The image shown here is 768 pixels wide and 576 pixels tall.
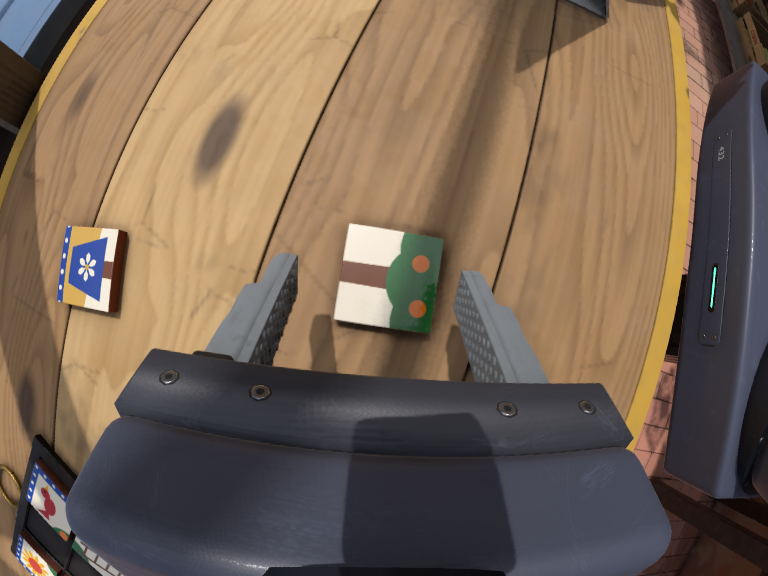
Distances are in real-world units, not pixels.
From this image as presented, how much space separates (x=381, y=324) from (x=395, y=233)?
0.05 meters

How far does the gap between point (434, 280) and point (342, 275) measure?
0.169 feet

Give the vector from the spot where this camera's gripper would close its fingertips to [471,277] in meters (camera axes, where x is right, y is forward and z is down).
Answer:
(0.040, -0.009, -0.002)

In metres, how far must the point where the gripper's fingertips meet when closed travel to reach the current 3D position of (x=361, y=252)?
0.05

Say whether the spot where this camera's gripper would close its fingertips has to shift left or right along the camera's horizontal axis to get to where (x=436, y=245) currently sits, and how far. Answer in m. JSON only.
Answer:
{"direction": "right", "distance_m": 0.032}

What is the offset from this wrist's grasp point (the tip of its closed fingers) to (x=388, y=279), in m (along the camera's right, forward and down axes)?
(0.005, 0.042, -0.002)

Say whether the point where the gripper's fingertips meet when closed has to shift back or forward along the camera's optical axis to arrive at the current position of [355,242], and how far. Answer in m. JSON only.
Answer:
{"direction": "forward", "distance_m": 0.042}

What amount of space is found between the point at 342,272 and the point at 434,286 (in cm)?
5.2

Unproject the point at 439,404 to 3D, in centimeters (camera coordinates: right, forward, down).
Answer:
(1.1, 7.2, 2.3)

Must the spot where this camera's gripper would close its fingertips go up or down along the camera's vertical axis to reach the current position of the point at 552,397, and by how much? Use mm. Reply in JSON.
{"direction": "down", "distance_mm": 28}

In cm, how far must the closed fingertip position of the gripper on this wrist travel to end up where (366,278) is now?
4.2

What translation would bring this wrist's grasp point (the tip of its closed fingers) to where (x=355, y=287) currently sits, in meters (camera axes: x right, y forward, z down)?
(-0.013, 0.041, 0.003)

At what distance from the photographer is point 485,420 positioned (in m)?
0.07

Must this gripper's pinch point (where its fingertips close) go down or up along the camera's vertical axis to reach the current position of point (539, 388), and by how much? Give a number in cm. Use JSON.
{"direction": "down", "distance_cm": 2.6}

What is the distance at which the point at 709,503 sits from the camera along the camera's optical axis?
1084 mm

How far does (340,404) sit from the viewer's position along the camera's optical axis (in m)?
0.07

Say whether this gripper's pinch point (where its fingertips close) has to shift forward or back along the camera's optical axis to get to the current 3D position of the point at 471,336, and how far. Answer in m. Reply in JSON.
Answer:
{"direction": "back", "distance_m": 0.029}

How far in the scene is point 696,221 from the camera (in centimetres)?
26.4

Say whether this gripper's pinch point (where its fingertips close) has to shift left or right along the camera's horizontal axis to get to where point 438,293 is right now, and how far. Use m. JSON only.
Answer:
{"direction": "right", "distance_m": 0.035}

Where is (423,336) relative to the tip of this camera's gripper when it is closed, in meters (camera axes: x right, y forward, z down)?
(0.026, 0.054, 0.032)
